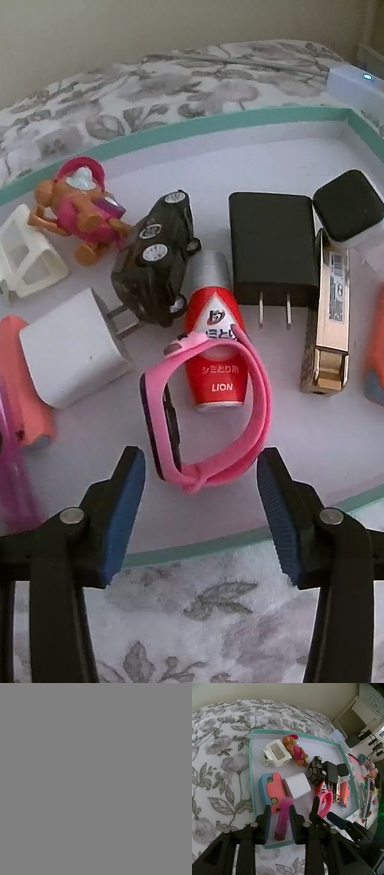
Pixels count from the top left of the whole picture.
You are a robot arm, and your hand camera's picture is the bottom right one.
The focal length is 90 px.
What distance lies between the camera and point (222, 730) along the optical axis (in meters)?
0.172

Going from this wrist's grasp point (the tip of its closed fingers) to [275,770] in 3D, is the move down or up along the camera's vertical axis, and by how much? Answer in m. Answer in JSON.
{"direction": "up", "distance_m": 0.061}

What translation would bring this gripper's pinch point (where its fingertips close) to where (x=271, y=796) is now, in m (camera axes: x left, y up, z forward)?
(0.014, 0.014, 0.018)

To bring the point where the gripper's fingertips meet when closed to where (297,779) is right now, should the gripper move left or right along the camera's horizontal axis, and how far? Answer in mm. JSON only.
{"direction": "right", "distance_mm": 29}

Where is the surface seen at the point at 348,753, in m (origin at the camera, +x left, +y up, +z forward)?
(-0.277, 0.119, 0.336)

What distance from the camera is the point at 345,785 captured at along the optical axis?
0.224m

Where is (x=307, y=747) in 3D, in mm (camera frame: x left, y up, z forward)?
(-56, 91, 244)

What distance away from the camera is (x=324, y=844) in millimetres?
65

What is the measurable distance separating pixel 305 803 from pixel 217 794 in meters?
0.180

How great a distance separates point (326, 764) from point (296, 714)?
250 millimetres

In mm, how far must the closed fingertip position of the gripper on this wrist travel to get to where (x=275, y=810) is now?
16

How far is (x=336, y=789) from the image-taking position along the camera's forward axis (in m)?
0.205

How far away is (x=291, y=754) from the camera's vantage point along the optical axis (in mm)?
182

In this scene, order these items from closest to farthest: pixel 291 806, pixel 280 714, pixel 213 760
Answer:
1. pixel 291 806
2. pixel 213 760
3. pixel 280 714

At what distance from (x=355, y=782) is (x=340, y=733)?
0.220 metres

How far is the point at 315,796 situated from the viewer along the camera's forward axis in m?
0.163

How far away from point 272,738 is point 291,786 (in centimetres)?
13.4

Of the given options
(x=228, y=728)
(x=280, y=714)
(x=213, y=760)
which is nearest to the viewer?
(x=213, y=760)

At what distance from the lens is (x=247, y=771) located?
0.167 metres

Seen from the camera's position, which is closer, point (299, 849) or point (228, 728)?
point (299, 849)

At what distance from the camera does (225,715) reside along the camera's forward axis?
0.194 metres

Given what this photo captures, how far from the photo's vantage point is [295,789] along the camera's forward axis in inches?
6.16

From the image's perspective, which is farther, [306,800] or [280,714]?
[280,714]

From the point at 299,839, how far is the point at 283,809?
73mm

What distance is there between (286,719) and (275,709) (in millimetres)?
84

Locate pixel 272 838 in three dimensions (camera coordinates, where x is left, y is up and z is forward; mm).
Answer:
(28, -110, 140)

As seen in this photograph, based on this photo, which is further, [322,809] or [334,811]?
[334,811]
